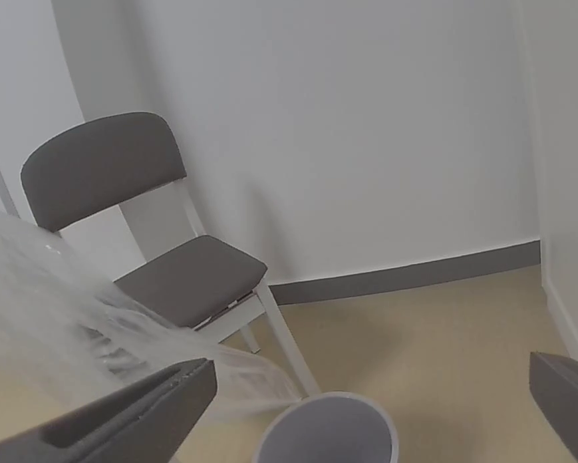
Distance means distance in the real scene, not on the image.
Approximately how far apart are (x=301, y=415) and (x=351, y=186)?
2.113 feet

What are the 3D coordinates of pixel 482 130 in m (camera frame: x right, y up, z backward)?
(0.514, 0.267, -0.796)

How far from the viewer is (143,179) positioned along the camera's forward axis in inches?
32.86

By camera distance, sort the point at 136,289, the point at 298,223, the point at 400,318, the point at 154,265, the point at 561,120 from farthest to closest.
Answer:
the point at 298,223, the point at 400,318, the point at 154,265, the point at 136,289, the point at 561,120

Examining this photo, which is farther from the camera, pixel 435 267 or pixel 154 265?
pixel 435 267

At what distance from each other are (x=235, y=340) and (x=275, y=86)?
32.24 inches

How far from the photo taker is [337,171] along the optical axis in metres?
0.990

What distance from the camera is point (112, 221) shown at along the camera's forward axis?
0.982m

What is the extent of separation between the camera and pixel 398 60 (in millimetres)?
788

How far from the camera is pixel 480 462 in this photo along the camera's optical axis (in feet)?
1.758

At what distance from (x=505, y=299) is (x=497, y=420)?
39.8 cm

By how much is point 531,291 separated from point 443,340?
31.4 cm

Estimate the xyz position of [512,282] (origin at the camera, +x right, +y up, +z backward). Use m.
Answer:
(0.676, -0.174, -0.912)

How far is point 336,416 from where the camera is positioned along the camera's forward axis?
577mm

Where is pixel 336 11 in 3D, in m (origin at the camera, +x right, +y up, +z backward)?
(0.104, 0.568, -0.779)

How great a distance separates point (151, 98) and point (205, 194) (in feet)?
1.203

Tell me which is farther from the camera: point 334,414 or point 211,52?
point 211,52

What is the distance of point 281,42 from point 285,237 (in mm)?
609

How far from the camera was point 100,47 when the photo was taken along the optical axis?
35.17 inches

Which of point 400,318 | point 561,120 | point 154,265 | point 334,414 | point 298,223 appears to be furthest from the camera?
point 298,223

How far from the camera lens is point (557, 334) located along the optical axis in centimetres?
67.7

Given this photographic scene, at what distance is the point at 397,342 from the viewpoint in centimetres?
91.6

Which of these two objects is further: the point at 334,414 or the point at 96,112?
the point at 96,112
